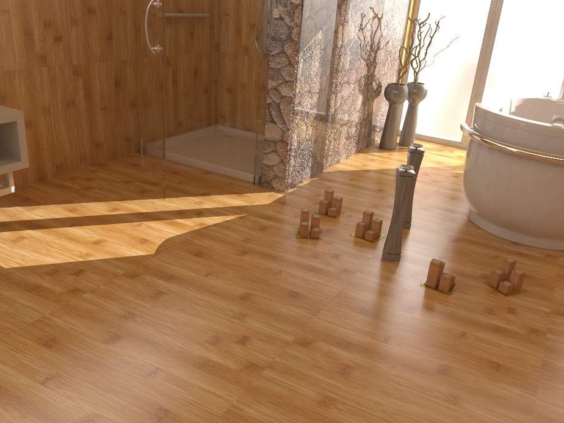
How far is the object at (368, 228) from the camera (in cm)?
290.3
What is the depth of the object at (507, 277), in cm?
250.4
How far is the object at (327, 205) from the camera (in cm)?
316.2
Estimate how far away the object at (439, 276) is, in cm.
246.8
